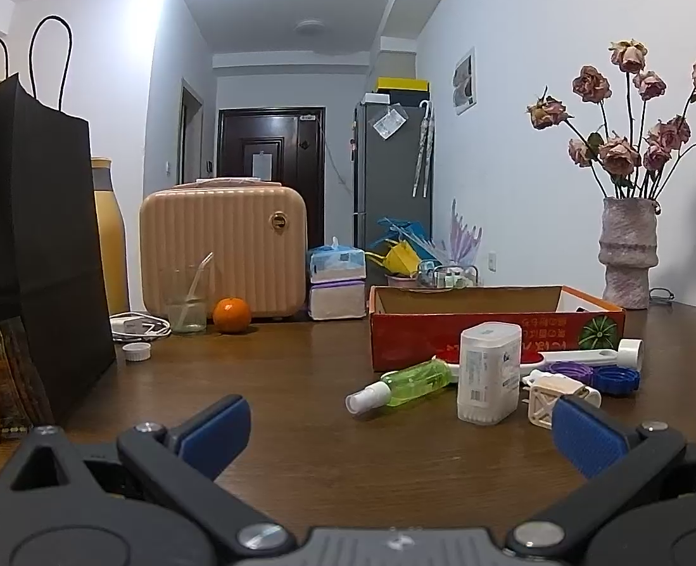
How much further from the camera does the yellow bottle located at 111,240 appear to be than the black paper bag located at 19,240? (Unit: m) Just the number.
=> 0.454
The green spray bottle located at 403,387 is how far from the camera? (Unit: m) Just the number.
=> 0.442
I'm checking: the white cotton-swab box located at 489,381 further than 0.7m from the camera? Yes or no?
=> no
